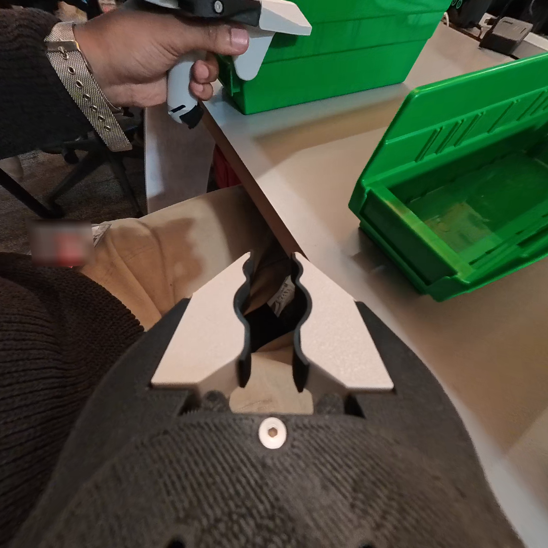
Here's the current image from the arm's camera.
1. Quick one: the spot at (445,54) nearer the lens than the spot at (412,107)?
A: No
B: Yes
A: No
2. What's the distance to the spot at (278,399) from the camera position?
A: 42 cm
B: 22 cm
B: 22 cm
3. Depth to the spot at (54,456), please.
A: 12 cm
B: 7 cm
A: 12 cm
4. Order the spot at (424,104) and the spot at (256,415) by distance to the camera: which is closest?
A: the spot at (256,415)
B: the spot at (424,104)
A: the spot at (256,415)
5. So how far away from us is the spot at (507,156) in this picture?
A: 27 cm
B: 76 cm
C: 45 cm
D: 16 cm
A: 27 cm
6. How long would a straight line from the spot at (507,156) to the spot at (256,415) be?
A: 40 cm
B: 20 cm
A: 40 cm
